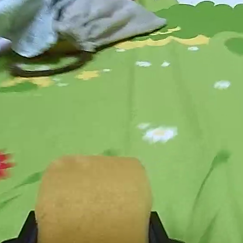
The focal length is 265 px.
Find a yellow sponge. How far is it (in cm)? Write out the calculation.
Location: (92, 233)
Endpoints: (37, 232), (149, 239)
Apparent size = √((149 − 37)² + (239 − 232)²) = 112 px
Actual size ≈ 4.2 cm
Distance from the camera = focal length × actual size / apparent size = 265 × 4.2 / 112 = 9.9 cm
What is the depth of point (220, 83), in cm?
19.5
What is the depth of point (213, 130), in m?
0.165
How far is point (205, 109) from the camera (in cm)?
18.0
